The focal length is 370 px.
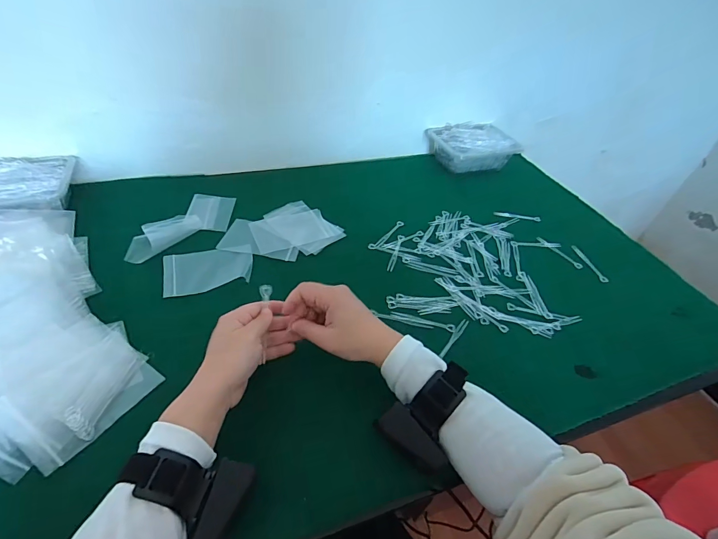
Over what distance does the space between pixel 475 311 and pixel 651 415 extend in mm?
1130

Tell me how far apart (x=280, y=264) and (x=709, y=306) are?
623 millimetres

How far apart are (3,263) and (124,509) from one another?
31.4cm

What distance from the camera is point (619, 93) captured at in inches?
52.93

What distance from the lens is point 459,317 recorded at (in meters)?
0.50

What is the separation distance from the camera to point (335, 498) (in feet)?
1.52

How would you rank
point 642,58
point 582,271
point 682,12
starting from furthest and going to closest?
point 642,58
point 682,12
point 582,271

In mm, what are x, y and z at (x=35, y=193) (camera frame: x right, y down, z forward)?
(-462, -108, 528)

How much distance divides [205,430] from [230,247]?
0.29 metres

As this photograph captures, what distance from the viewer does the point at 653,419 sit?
1.20 meters

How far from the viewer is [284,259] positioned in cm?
54.7

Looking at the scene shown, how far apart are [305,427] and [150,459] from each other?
24.0 cm

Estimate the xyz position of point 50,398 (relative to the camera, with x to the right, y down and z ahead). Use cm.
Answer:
(-29.2, 12.2, 35.1)

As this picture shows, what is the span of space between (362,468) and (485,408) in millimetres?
210

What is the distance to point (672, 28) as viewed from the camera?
1.14 meters

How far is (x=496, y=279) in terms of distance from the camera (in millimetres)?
562

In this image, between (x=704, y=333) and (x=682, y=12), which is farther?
(x=682, y=12)

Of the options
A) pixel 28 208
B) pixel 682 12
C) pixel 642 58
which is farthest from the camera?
pixel 642 58

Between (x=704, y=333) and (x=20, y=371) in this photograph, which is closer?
(x=20, y=371)

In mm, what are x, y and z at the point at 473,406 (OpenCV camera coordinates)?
(108, 128, 346)

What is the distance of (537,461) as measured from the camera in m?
0.32

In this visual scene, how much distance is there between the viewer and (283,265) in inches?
21.28

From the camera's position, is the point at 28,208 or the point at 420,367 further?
the point at 28,208
